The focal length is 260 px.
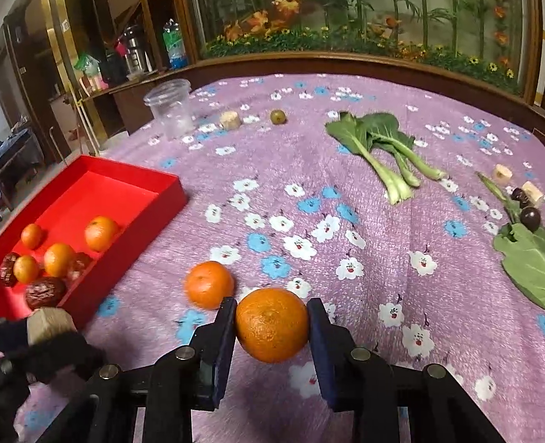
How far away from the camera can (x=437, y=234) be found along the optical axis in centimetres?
19.3

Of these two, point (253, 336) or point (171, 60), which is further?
point (171, 60)

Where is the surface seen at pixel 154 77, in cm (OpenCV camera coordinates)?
(-66.5, -83.3, 119.7)

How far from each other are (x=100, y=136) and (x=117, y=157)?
1.89m

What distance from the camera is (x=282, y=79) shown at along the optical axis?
0.54 metres

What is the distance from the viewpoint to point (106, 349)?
5.77 inches

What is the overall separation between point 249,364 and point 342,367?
0.09 metres

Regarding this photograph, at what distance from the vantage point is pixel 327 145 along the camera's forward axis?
0.31 m

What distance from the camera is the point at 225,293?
0.16 m

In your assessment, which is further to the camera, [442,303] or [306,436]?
[442,303]

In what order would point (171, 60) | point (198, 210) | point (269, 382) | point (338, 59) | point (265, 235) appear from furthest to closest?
1. point (171, 60)
2. point (338, 59)
3. point (198, 210)
4. point (265, 235)
5. point (269, 382)

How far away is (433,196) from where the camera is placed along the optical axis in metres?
0.23

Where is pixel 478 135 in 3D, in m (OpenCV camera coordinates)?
(0.364, -0.159, 0.330)

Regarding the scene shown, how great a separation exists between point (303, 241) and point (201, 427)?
0.505ft

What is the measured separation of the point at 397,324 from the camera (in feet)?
0.47

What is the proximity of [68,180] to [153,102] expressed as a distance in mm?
180

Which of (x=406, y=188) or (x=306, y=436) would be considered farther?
(x=406, y=188)

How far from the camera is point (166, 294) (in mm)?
180

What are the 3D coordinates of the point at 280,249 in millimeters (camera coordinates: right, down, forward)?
(6, 22, 200)

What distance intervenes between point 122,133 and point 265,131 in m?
1.89

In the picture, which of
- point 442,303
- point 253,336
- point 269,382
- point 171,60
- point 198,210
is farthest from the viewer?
point 171,60

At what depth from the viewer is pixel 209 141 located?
357 millimetres

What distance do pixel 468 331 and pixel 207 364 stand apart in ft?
0.56
